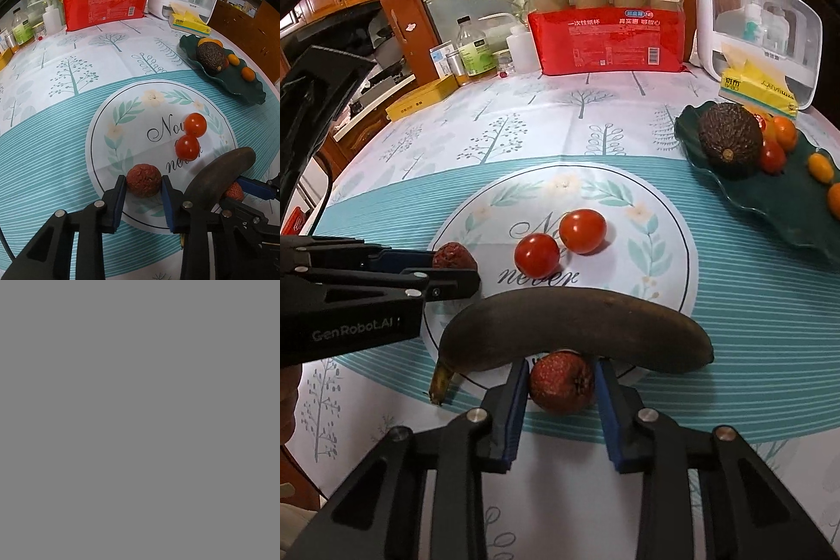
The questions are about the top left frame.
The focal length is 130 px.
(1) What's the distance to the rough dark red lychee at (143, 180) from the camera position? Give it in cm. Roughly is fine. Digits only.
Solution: 11
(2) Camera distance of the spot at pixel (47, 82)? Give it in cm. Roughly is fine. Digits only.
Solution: 17
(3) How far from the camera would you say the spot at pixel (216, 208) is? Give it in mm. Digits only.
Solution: 120
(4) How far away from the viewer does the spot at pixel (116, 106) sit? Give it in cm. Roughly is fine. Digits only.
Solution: 16
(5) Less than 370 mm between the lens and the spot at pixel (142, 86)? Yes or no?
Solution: yes
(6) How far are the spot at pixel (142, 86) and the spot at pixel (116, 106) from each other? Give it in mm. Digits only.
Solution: 52
